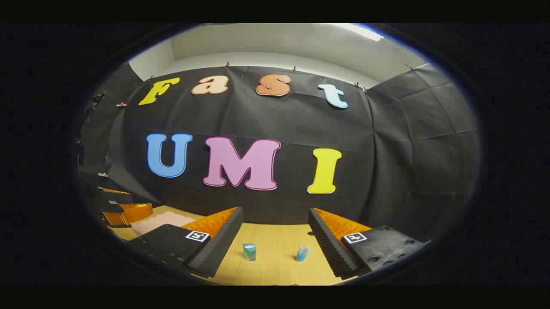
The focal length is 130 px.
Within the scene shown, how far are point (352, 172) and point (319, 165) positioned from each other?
0.770 feet

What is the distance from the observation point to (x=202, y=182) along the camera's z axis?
22.81 inches

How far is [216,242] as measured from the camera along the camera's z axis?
0.214ft

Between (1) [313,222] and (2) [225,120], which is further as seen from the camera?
(2) [225,120]

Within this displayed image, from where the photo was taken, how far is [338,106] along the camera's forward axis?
1.958ft

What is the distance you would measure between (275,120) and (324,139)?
26.3cm

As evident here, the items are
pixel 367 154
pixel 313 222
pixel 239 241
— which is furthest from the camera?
pixel 367 154

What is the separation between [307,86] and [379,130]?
563 mm

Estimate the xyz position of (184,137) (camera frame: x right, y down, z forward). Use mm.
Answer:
(-471, -163, 527)

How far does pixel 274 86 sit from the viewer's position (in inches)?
22.08

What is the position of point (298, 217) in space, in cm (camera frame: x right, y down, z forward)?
(12.8, 33.1, 66.1)

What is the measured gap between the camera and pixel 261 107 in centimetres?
56.3

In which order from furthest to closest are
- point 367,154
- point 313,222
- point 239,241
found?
1. point 367,154
2. point 239,241
3. point 313,222

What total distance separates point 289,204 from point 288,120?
471 millimetres

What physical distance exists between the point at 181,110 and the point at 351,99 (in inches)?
40.33

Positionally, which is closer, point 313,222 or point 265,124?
point 313,222

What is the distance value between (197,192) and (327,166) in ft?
2.313

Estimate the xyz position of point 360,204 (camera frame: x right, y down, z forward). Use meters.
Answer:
(0.580, 0.306, 0.692)

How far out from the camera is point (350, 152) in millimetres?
630

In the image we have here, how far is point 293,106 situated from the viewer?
22.71 inches

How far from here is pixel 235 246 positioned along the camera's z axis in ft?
1.494

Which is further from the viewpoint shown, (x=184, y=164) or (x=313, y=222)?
(x=184, y=164)

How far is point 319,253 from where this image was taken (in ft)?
1.346
